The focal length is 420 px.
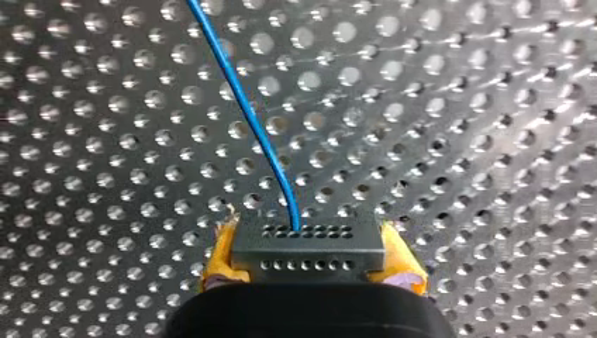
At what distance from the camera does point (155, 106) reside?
22.0 cm

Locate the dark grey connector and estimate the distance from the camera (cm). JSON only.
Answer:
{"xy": [307, 247], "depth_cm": 11.6}

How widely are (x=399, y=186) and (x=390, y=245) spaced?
0.339 feet

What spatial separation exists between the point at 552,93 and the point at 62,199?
26.6 cm

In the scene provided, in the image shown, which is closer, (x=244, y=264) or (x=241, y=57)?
(x=244, y=264)

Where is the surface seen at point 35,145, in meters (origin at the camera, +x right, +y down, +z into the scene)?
(-0.146, -0.019, 0.235)

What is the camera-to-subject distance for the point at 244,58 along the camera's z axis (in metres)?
0.207

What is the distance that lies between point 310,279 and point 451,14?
0.142m

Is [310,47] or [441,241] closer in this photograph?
[310,47]

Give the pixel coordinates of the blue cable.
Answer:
[251, 120]

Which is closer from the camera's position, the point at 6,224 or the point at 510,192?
the point at 510,192

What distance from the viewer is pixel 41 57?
217mm

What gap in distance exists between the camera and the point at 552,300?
23.5cm

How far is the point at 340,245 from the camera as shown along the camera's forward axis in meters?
0.117

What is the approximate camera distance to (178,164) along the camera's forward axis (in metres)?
0.230

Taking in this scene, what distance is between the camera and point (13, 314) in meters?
0.278

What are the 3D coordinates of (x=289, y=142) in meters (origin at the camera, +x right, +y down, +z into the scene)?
(-0.006, -0.020, 0.220)

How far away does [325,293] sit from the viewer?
81 millimetres

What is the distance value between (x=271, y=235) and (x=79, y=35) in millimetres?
161
